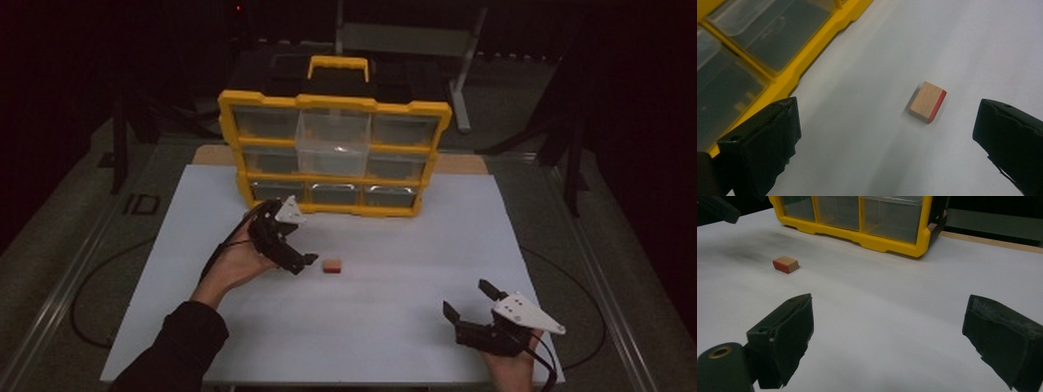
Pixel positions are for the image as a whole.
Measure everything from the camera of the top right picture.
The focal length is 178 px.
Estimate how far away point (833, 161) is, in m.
0.17
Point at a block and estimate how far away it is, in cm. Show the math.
Location: (927, 101)
Edge pixels: (918, 118), (935, 85)
Apparent size = √((935 − 918)² + (118 − 85)²) = 37 px
Actual size ≈ 3.7 cm
Depth = focal length × actual size / apparent size = 178 × 3.7 / 37 = 17.8 cm
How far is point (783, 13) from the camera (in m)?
0.16
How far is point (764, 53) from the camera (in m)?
0.16
